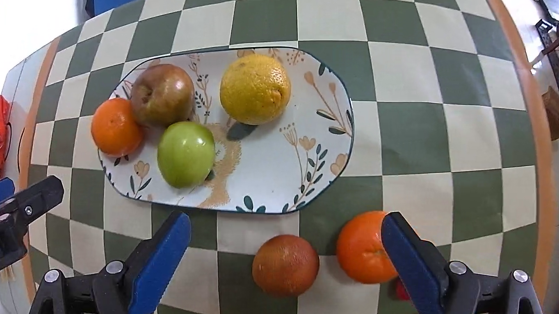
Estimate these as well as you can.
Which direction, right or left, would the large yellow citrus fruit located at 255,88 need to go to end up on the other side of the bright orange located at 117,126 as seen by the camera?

left

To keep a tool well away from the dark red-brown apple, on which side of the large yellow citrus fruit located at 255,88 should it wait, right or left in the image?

right

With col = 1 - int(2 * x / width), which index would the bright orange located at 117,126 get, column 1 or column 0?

column 1

